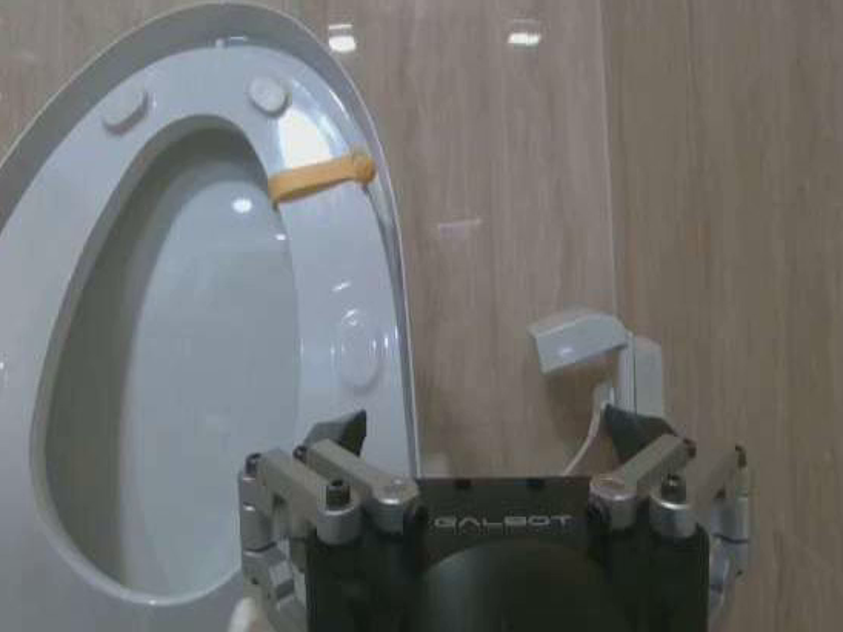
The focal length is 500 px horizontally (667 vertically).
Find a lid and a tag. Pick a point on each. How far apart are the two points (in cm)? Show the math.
Lid: pixel (173, 357), depth ≈ 45.6 cm
Tag: pixel (320, 177), depth ≈ 43.6 cm
Difference in the image plane ≈ 18.8 cm
Depth difference = 45.6 − 43.6 = 2.0 cm
Distance = √(difference in the image plane² + depth difference²) = √(18.8² + 2.0²) = 18.9 cm
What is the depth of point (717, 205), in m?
0.501
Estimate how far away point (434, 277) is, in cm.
74.3
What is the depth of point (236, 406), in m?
0.452
